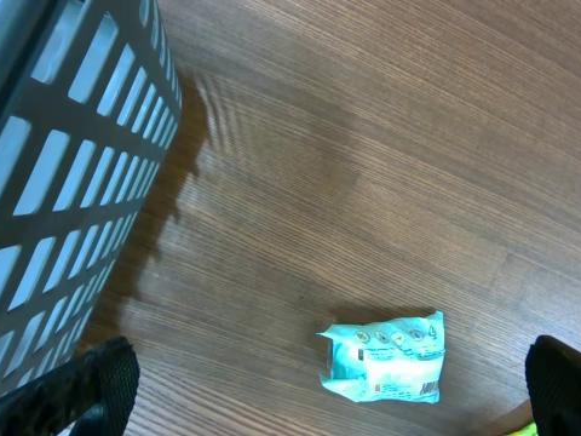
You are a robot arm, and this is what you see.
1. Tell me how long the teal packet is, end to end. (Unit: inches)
Around 3.8 inches.
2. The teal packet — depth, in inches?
Around 12.2 inches.
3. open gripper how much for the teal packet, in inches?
Around 2.4 inches.
